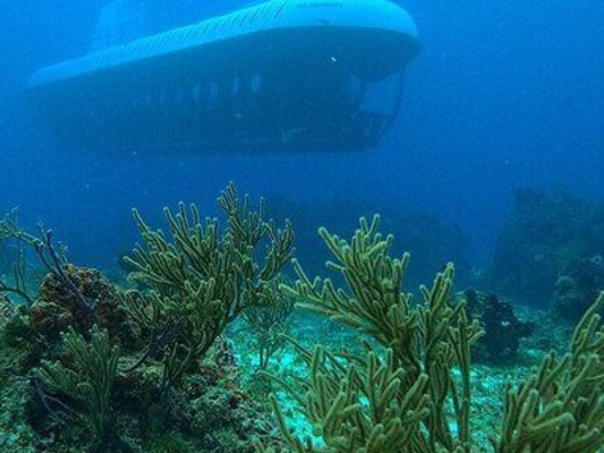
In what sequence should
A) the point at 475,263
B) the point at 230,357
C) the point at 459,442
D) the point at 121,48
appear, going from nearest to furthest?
the point at 459,442 < the point at 230,357 < the point at 121,48 < the point at 475,263

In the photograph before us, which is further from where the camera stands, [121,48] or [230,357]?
[121,48]

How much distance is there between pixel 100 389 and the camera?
10.8 feet

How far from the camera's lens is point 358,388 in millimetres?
2682

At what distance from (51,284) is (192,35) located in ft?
55.3

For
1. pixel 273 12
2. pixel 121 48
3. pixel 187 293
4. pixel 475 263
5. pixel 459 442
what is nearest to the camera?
pixel 459 442

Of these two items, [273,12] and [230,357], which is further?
[273,12]

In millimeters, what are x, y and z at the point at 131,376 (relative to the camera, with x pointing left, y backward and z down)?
(1200, -3600, 1044)

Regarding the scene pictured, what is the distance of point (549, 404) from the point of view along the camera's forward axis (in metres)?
2.16

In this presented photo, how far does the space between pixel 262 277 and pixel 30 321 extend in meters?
1.76

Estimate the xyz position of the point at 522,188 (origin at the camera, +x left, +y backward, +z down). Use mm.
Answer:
(-10307, -25911, -1879)

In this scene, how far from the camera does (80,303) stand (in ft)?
12.7

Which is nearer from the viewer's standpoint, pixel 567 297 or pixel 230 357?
pixel 230 357

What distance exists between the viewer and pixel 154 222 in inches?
1457

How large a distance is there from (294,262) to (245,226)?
1.18 metres

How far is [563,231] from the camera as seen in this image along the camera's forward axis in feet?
72.9

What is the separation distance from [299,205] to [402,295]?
1026 inches

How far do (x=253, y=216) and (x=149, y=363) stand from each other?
148cm

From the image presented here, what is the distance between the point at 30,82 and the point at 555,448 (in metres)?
30.8

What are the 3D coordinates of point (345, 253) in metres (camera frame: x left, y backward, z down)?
(-0.21, -2.69, 0.13)

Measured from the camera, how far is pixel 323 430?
7.26 ft

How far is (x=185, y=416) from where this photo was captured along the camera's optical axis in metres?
3.76

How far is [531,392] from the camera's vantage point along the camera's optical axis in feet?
7.19
